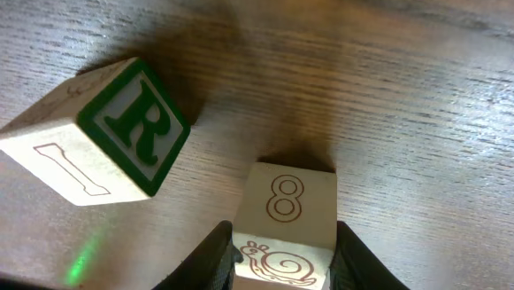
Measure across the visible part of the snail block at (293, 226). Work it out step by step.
Real span ≈ 2.9 cm
Opposite edges: (236, 218), (335, 233)
Apparent span = √((335 − 236)² + (233 − 218)²) = 100 px
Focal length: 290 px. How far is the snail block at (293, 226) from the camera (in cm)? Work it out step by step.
Depth = focal length × real span ÷ apparent span = 290 × 2.9 ÷ 100 = 8.4 cm
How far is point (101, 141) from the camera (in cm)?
6.6
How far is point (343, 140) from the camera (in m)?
0.092
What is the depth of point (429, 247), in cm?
12.5
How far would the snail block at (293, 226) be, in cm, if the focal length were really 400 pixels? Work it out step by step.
Depth = focal length × real span ÷ apparent span = 400 × 2.9 ÷ 100 = 11.6 cm
